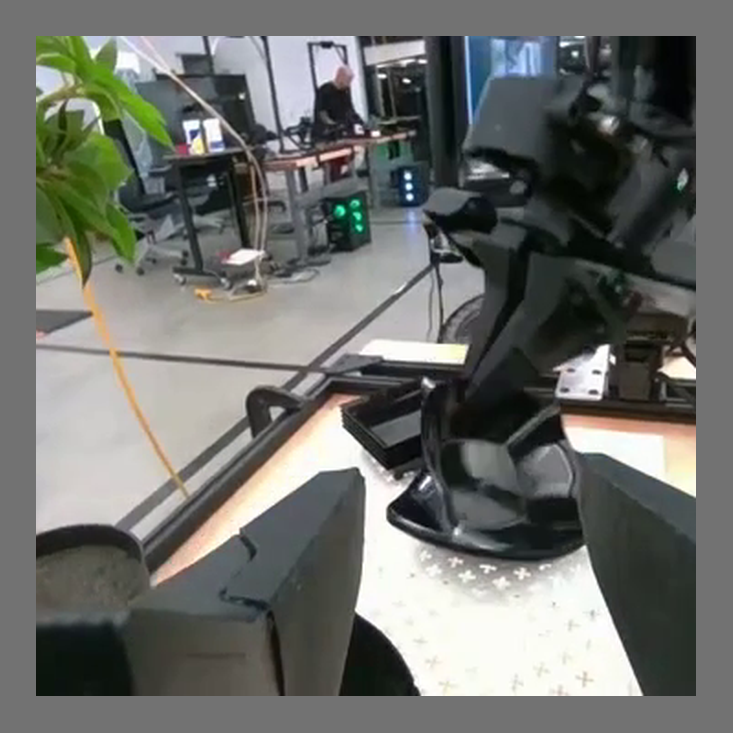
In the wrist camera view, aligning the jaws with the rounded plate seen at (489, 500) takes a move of three centimetres right and nine centimetres down.
